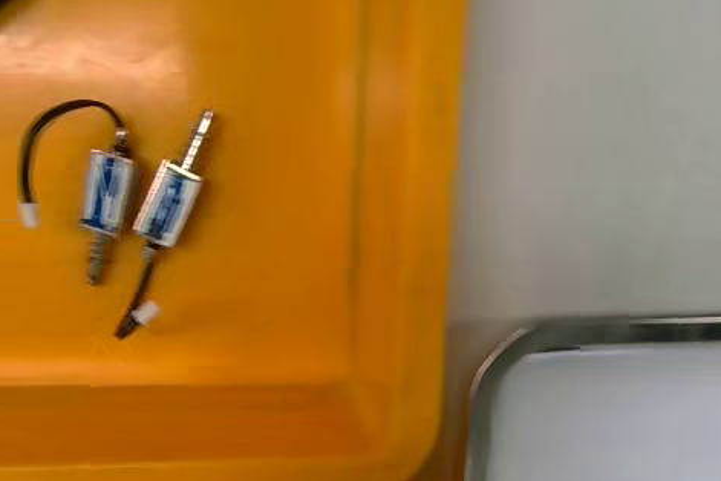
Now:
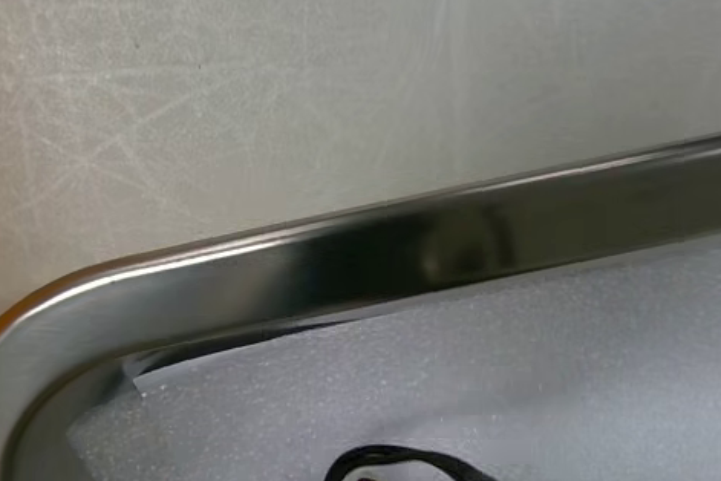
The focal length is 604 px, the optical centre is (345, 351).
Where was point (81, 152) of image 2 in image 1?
[511, 272]
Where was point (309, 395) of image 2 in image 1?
[561, 376]
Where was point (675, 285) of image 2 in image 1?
[692, 357]
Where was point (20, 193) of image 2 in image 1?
[485, 282]
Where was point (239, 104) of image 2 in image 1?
[568, 267]
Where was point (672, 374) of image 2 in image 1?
[685, 391]
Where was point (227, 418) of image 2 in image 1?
[529, 379]
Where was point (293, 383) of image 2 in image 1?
[557, 370]
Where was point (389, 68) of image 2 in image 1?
[618, 265]
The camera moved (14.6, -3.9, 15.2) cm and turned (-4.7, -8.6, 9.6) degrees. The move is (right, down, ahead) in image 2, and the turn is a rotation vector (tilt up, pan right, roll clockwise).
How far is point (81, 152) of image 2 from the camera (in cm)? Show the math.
In image 1: (511, 272)
Lens distortion: small
Without the rotation = (511, 272) rotated by (4.7, 8.6, -9.6) degrees = (595, 179)
Disparity in x = 595 - 81 = 514 px
Pixels from centre = 595 - 345 = 250 px
Depth = (focal length * move right - pixels from centre * move ahead) / disparity = (604 * 14.6 - 250 * 15.2) / 514 = (8818.4 - 3800) / 514 = 5018.4 / 514 = 9.8 cm
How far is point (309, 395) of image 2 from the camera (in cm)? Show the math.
In image 1: (561, 376)
Lens distortion: small
Without the rotation = (561, 376) rotated by (4.7, 8.6, -9.6) degrees = (667, 280)
Disparity in x = 667 - 309 = 358 px
Pixels from centre = 667 - 345 = 322 px
Depth = (focal length * move right - pixels from centre * move ahead) / disparity = (604 * 14.6 - 322 * 15.2) / 358 = (8818.4 - 4894.4) / 358 = 3924 / 358 = 11.0 cm
